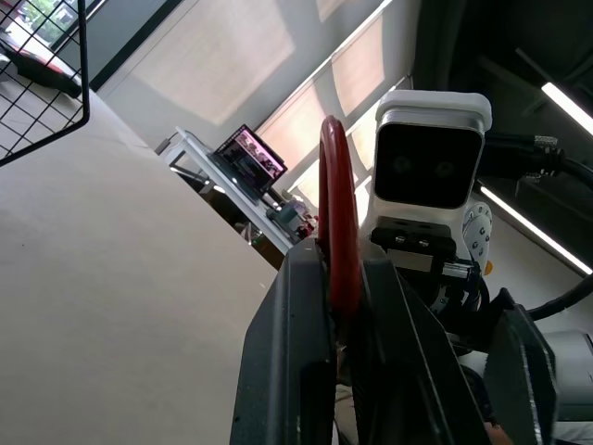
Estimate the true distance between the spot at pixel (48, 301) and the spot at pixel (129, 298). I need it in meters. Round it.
Approximately 0.06 m.
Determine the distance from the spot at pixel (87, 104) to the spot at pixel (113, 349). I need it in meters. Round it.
Approximately 0.14 m.
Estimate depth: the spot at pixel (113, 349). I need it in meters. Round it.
Approximately 0.20 m.
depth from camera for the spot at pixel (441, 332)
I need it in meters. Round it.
Approximately 0.06 m.
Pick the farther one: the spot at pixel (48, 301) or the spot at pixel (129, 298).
The spot at pixel (129, 298).
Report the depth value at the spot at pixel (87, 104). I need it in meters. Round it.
Approximately 0.22 m.
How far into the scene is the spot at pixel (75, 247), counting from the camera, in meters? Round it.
Approximately 0.24 m.
